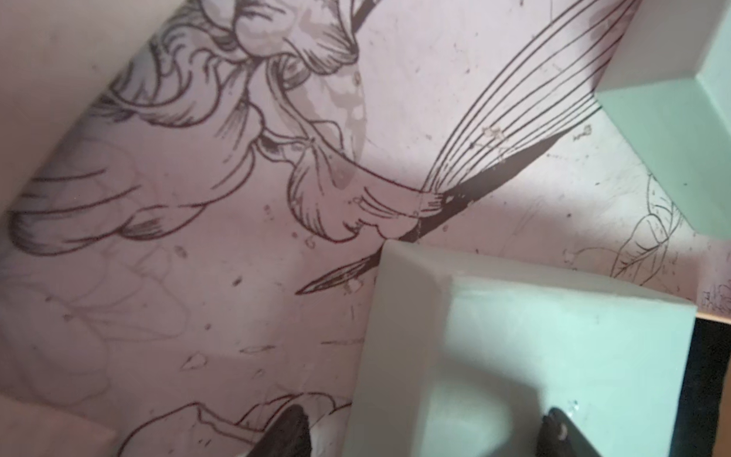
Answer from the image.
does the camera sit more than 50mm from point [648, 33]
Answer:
yep
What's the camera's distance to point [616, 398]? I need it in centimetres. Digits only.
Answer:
10
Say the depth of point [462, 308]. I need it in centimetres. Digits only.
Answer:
8
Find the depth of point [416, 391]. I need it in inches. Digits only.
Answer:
3
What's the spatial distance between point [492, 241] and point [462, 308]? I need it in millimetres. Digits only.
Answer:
50
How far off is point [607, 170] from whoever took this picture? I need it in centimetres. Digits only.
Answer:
14
